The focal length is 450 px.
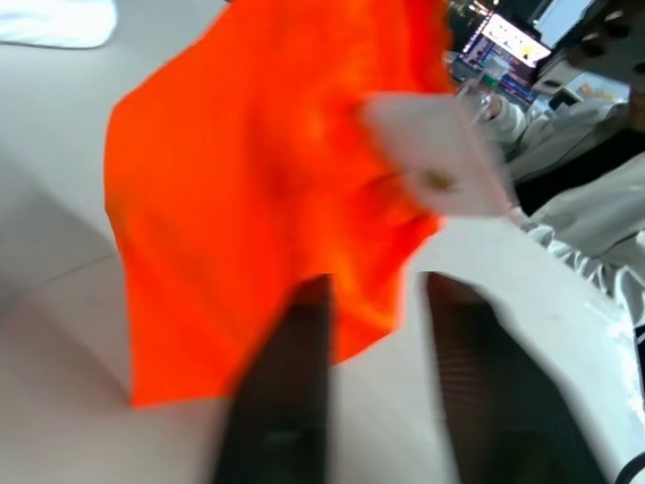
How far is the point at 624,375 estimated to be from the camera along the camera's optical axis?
0.44 meters

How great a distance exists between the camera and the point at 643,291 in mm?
689

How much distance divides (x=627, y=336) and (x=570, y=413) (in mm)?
578

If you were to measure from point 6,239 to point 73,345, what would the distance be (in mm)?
71

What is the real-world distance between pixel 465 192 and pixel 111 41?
1.430 feet

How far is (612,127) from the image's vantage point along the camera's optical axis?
2.861ft

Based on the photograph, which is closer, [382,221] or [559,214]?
[382,221]

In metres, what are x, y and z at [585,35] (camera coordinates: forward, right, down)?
(0.107, 0.064, -0.051)

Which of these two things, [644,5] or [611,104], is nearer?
[644,5]

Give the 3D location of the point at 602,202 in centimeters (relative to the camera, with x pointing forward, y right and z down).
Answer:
(77.9, 50.1, -7.2)

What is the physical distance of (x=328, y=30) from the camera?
111 mm

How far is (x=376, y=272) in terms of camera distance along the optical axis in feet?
0.44

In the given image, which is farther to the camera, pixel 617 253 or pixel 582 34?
pixel 617 253

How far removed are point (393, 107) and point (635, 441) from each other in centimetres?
41.7

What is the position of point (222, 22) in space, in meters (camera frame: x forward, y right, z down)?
(0.126, -0.028, -0.061)

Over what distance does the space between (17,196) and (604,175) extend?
919 millimetres

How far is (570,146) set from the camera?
90.6 centimetres

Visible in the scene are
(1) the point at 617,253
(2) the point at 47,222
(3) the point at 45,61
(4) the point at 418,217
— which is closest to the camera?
(4) the point at 418,217

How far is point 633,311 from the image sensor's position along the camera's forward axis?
0.70m

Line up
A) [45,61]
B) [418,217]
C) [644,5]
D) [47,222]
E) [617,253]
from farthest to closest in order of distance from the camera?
[617,253] → [45,61] → [47,222] → [418,217] → [644,5]

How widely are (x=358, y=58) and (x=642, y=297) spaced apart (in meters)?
0.78

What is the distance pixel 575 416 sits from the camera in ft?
0.20

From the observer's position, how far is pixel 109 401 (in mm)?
196
